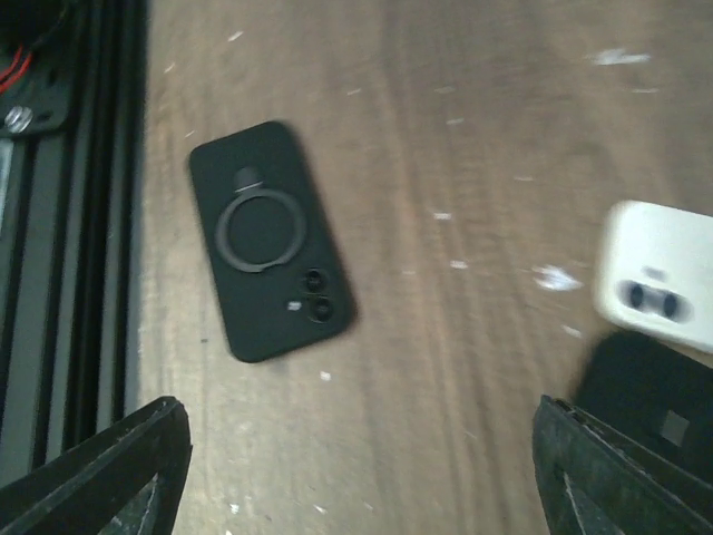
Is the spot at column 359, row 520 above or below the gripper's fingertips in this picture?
In the picture, the spot at column 359, row 520 is below the gripper's fingertips.

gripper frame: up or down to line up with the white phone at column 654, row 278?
In the gripper's own frame, the vertical direction toward the white phone at column 654, row 278 is down.

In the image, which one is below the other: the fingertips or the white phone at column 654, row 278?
The fingertips appear below the white phone at column 654, row 278 in the image.

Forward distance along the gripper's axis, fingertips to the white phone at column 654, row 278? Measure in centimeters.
The remaining forward travel before the fingers are even with the white phone at column 654, row 278 is 14.2 centimeters.

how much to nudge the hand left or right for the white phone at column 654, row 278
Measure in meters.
Laterally, the white phone at column 654, row 278 lies away from the gripper tips by 0.161 meters right.

